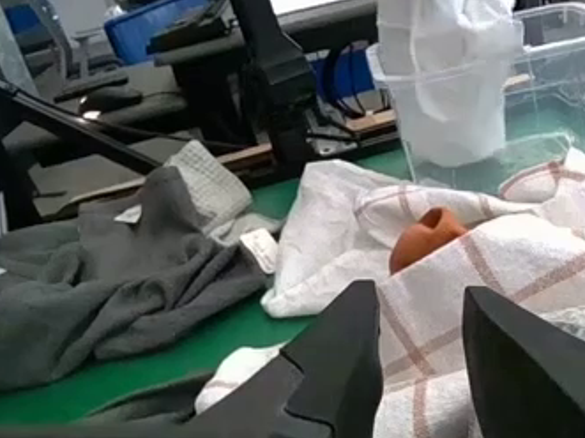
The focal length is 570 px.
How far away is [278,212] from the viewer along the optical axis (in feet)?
2.340

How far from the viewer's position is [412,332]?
29.1cm

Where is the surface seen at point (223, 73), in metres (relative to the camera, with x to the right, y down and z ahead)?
(-0.123, -0.271, 1.086)

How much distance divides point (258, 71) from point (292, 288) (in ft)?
1.022

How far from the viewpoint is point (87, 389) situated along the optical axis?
49.5cm

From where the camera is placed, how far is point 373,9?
110.2 centimetres

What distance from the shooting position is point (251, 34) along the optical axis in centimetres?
70.7

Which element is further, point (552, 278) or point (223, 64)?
point (223, 64)

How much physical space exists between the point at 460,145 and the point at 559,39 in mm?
217

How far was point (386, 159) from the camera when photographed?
0.764 metres

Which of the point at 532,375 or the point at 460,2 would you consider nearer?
the point at 532,375

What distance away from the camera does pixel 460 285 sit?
0.287 m

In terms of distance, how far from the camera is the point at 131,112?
3.709 ft

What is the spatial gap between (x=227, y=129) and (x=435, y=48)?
2.246 feet

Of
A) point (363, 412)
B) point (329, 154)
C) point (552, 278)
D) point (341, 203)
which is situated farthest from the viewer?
point (329, 154)

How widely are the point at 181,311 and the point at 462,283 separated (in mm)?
300

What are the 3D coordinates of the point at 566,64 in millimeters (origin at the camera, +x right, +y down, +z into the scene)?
(249, -141, 490)

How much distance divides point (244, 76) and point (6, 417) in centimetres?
44.9

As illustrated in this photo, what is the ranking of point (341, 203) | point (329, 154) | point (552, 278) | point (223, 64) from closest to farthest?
point (552, 278)
point (341, 203)
point (329, 154)
point (223, 64)

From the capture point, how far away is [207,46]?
1081 mm

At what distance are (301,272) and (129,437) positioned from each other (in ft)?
1.647

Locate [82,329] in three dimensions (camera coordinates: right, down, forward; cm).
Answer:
(-17.7, 9.5, 52.1)

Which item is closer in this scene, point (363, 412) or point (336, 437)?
point (336, 437)
